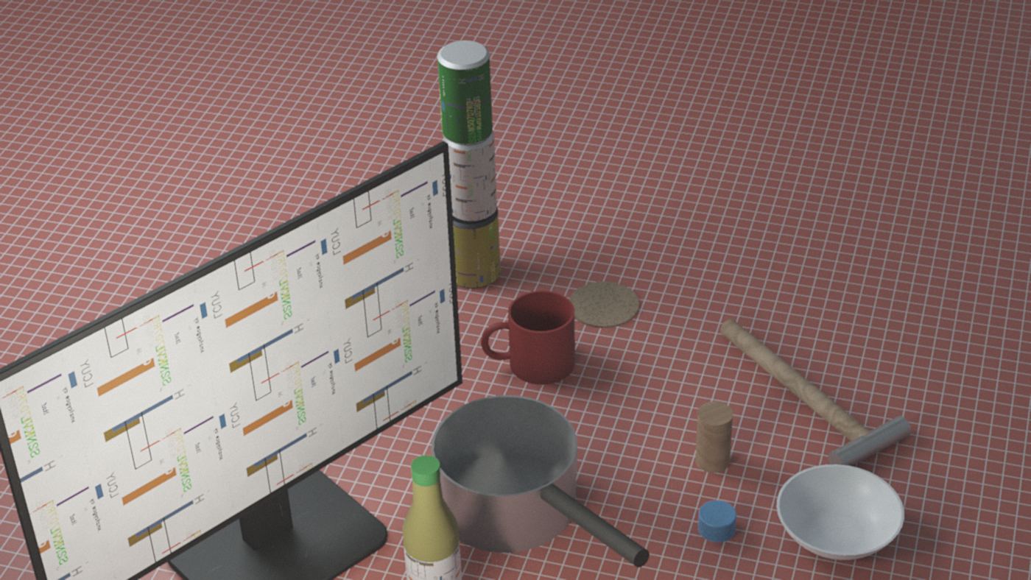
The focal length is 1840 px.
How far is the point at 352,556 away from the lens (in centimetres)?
211.9

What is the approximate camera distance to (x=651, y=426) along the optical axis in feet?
7.52

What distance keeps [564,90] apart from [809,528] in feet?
3.27

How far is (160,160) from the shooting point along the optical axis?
9.102 ft

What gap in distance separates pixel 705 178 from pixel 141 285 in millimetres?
828

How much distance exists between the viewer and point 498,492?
2203 millimetres

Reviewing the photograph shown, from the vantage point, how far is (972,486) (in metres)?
2.19

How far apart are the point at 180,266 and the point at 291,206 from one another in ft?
0.65

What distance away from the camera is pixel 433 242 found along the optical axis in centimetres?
207.5

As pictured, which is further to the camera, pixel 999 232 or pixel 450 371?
pixel 999 232

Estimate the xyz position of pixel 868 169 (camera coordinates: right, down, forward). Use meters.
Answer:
(0.520, -0.177, 2.708)

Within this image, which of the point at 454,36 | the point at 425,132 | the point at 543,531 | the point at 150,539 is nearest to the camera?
the point at 150,539

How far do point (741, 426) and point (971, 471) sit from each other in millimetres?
282

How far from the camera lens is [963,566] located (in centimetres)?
209.6

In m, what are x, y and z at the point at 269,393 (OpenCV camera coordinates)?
(-0.268, 0.113, 2.005)

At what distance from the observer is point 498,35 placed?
3.03 metres

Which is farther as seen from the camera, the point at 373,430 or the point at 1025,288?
the point at 1025,288

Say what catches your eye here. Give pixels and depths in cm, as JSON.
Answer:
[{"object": "mug", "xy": [537, 337], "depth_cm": 230.7}, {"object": "cylinder", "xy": [713, 436], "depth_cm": 218.7}]
